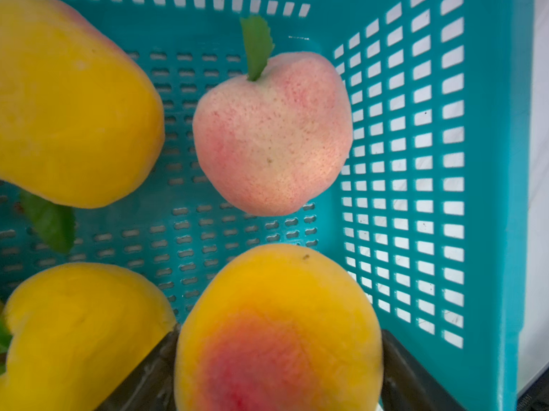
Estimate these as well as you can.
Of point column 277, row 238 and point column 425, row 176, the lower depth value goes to point column 425, row 176.
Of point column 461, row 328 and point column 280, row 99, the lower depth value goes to point column 280, row 99.
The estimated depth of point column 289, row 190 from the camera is 103 mm.
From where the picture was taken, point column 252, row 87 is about 89 mm away.
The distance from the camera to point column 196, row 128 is 98 mm.
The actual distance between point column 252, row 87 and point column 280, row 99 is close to 11 mm.
